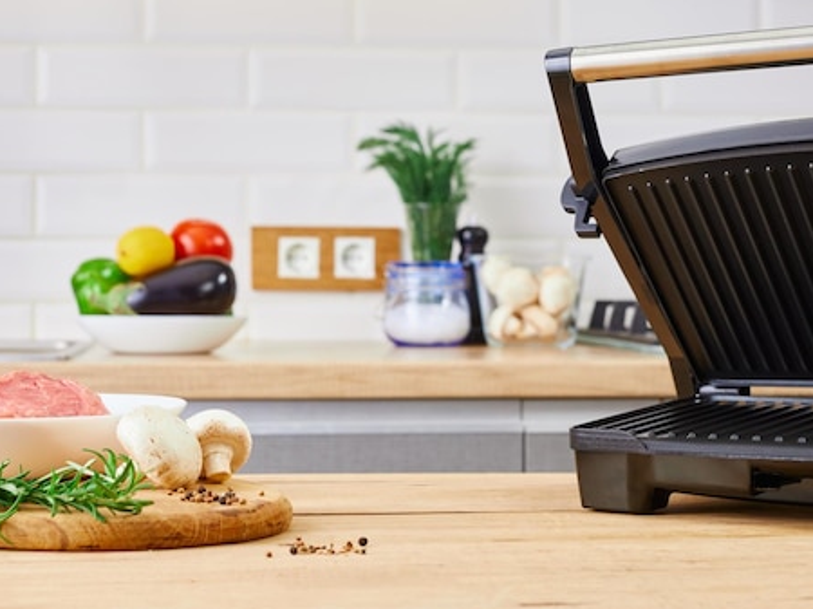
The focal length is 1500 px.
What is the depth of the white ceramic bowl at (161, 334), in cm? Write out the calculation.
Edge pixels: (81, 326), (244, 325)
Real size ≈ 24.3 cm
Size in the image = √((244 − 81)² + (326 − 325)²) = 163 px
Depth = focal length × real size / size in the image = 1500 × 24.3 / 163 = 223.6 cm
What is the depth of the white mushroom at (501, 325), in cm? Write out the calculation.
Edge pixels: (502, 305), (502, 341)
Real size ≈ 5.8 cm
Size in the image = 341 − 305 = 36 px
Depth = focal length × real size / size in the image = 1500 × 5.8 / 36 = 241.7 cm
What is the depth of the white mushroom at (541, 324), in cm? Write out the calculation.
Edge pixels: (521, 309), (555, 336)
Real size ≈ 7.0 cm
Size in the image = √((555 − 521)² + (336 − 309)²) = 43 px
Depth = focal length × real size / size in the image = 1500 × 7.0 / 43 = 244.2 cm
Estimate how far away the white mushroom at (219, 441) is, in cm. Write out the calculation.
Edge pixels: (205, 409), (224, 481)
Real size ≈ 5.2 cm
Size in the image = √((224 − 205)² + (481 − 409)²) = 74 px
Depth = focal length × real size / size in the image = 1500 × 5.2 / 74 = 105.4 cm
